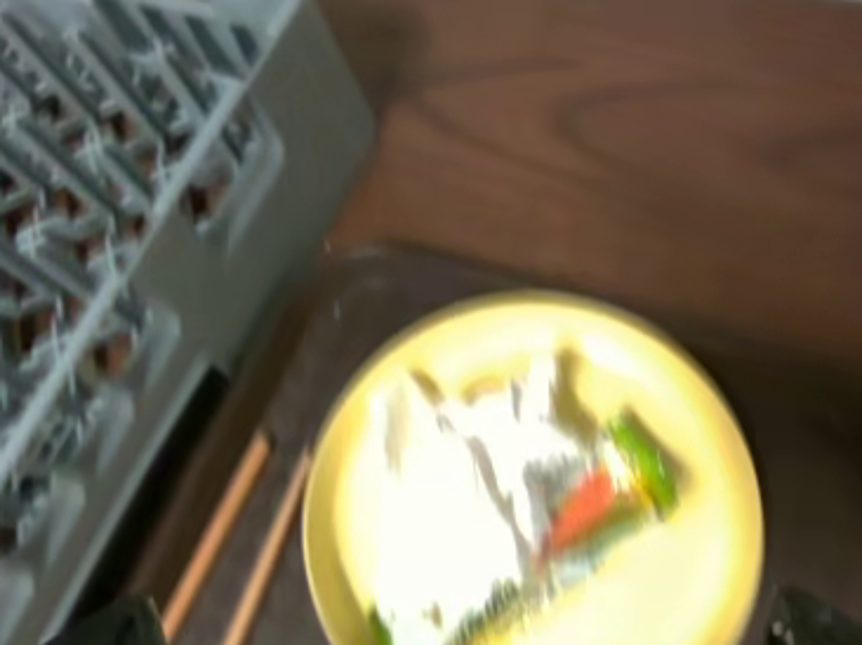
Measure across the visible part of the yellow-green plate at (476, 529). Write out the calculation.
Actual size ~ 18.5 cm
Edge pixels: (304, 529), (761, 529)
Size in pixels = 761 - 304 = 457 px
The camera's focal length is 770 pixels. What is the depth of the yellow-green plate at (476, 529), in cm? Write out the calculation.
Depth = focal length * actual size / size in pixels = 770 * 18.5 / 457 = 31.2 cm
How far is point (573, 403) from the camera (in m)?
0.332
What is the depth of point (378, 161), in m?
0.419
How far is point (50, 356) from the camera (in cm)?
39.3
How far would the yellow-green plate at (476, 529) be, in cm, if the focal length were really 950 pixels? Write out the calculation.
Depth = focal length * actual size / size in pixels = 950 * 18.5 / 457 = 38.5 cm
